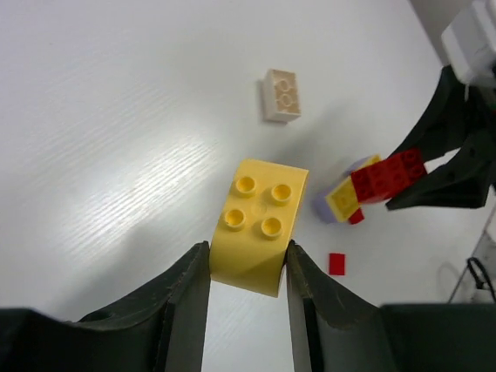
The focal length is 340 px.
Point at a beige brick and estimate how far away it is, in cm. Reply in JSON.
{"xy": [281, 95], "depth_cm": 34.5}
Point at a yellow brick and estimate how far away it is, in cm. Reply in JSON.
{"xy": [259, 221], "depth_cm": 14.0}
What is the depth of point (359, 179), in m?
0.312
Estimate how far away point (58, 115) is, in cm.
25.7
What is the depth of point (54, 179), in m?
0.250
